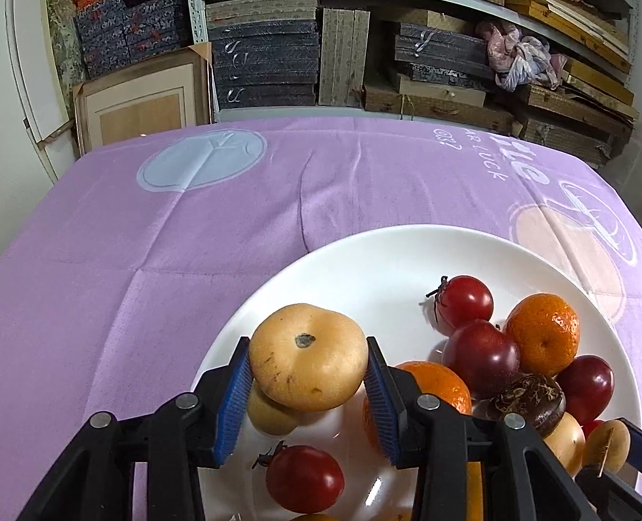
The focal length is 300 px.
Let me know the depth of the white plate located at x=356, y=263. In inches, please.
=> ~6.7 inches
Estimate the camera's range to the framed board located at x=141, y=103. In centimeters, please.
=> ~85.6 centimeters
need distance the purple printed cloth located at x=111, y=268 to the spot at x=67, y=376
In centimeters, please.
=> ~9.9 centimeters
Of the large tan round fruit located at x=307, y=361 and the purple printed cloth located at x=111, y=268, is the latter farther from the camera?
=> Yes
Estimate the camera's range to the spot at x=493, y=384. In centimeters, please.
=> ~11.3 centimeters
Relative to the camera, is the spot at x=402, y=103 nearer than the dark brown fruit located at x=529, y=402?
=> No
